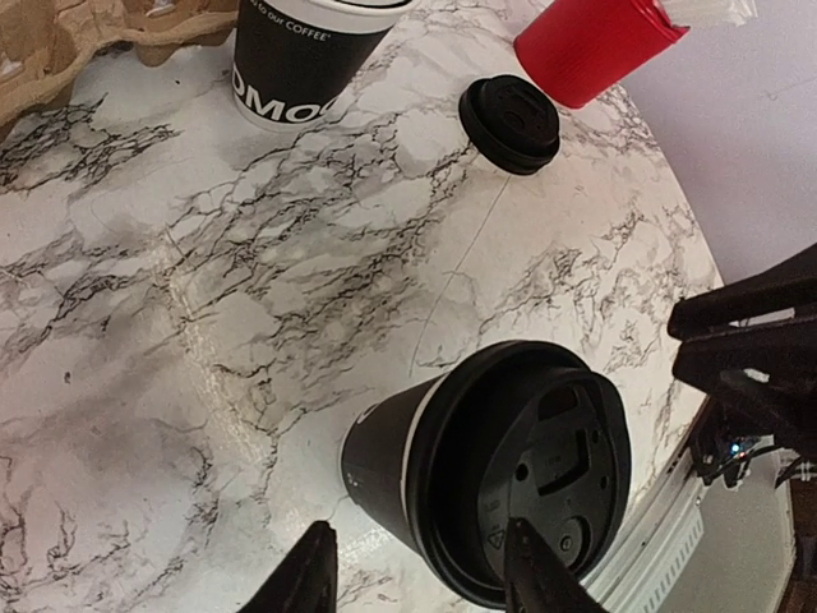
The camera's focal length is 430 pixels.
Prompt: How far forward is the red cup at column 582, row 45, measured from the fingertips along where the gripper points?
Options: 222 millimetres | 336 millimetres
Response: 336 millimetres

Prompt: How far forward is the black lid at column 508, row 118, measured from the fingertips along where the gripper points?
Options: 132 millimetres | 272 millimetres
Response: 272 millimetres

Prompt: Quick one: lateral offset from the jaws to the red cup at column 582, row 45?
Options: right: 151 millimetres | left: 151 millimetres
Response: right: 151 millimetres

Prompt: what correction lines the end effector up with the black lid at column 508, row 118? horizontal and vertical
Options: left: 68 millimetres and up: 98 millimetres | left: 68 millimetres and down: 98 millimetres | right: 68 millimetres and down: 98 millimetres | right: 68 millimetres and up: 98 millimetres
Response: right: 68 millimetres and up: 98 millimetres

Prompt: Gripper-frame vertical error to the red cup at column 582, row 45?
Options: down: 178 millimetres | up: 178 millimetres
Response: up: 178 millimetres

